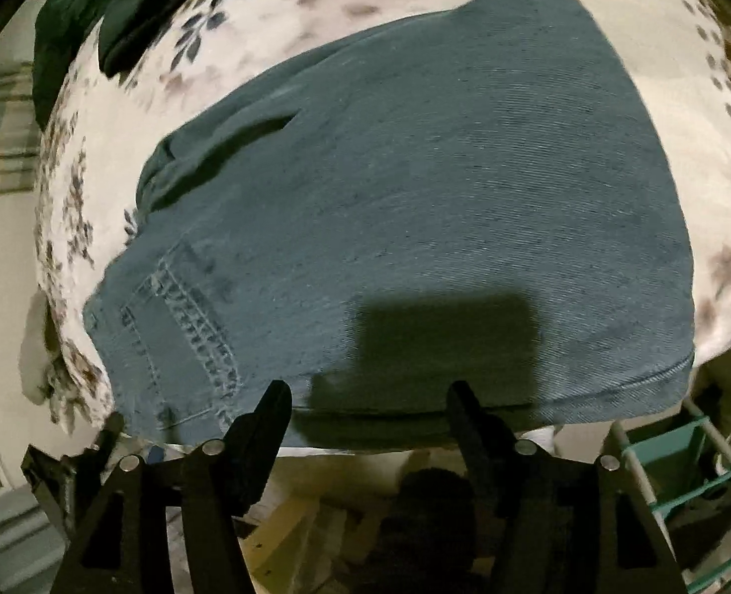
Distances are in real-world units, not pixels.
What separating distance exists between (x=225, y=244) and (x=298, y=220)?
6.0 centimetres

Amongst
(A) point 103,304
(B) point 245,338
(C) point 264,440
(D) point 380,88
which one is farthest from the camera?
(A) point 103,304

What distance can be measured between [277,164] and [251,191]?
0.079 ft

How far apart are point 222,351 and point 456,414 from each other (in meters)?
0.17

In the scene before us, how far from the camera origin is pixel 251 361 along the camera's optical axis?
19.2 centimetres

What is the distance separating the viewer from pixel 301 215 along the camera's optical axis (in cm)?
15.4

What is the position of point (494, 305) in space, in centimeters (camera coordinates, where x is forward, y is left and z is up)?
(12.7, -5.6, -0.3)

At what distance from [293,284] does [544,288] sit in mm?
127

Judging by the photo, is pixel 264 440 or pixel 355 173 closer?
pixel 264 440

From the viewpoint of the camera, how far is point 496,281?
0.12 m

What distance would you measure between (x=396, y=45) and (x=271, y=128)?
0.265ft

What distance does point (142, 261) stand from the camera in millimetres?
223

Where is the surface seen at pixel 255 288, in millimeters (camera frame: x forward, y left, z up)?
(179, 67, 5)

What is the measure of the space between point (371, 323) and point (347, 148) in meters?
0.09

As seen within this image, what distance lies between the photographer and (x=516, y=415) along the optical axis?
12.5cm

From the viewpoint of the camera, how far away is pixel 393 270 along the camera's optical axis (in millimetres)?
143

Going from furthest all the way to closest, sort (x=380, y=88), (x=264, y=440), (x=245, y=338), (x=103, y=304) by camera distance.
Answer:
(x=103, y=304) → (x=245, y=338) → (x=380, y=88) → (x=264, y=440)

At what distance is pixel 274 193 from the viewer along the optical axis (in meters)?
0.16

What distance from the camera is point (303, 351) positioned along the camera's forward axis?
172mm

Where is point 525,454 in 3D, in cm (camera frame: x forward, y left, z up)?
(6.9, -4.5, -4.3)

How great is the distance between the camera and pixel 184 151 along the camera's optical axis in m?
0.17

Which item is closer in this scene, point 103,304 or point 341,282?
point 341,282

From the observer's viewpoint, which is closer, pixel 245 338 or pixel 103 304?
pixel 245 338
